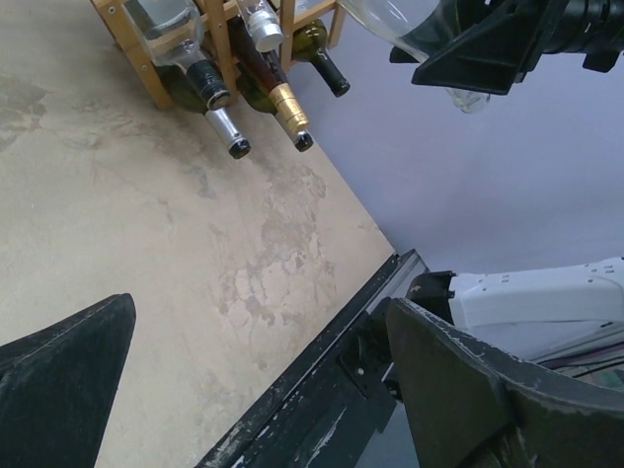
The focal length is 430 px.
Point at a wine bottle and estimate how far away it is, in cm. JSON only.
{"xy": [163, 14], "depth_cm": 43.3}
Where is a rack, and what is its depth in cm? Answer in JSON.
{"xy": [215, 24], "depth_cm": 50.7}
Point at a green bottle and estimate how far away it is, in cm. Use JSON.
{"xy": [311, 36], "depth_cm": 67.9}
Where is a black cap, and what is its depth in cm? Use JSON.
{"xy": [242, 147], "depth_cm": 54.2}
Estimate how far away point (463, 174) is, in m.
0.784
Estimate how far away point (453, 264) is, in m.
0.851
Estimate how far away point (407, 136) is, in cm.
81.9
